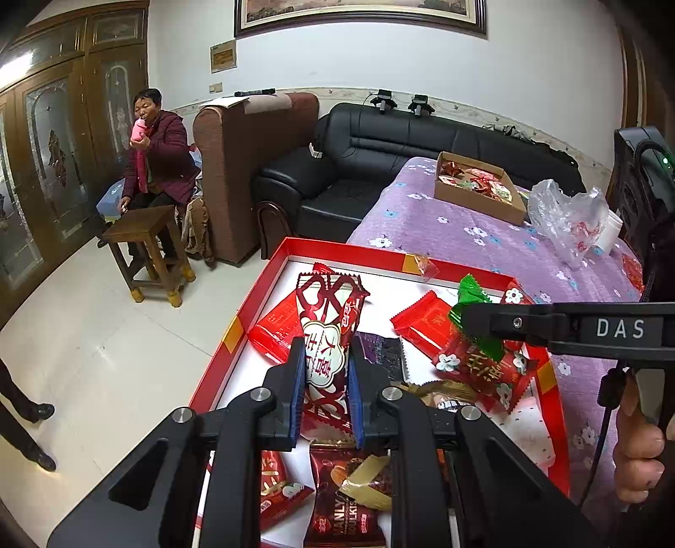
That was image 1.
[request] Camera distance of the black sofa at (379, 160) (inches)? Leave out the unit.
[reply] 54.8
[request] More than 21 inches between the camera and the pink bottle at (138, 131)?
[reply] yes
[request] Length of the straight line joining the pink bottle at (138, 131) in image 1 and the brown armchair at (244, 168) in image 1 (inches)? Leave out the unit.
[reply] 26.8
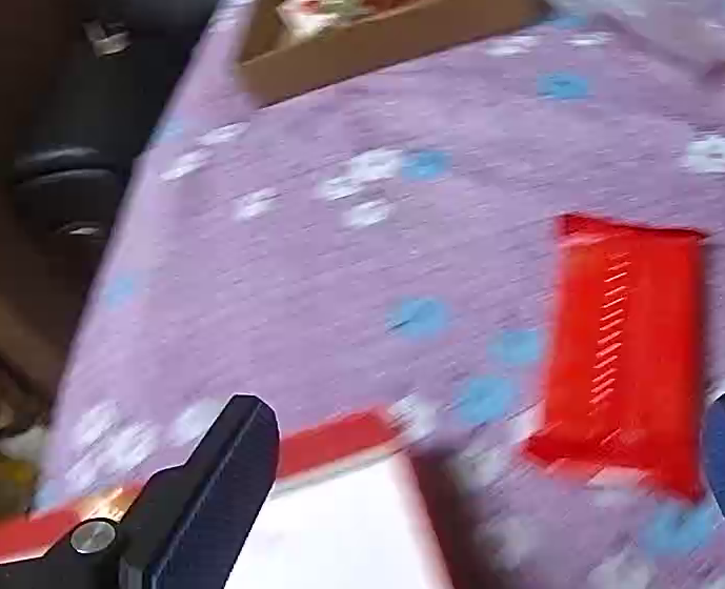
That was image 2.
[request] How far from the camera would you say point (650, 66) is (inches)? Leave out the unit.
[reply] 11.7
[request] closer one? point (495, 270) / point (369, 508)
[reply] point (369, 508)
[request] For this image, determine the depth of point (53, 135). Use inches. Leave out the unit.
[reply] 47.2
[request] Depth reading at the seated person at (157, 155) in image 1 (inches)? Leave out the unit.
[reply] 44.3
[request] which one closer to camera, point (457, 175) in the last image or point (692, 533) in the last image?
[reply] point (692, 533) in the last image
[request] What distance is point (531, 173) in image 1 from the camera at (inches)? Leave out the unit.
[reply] 44.0
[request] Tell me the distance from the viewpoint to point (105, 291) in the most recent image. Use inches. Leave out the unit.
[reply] 14.4
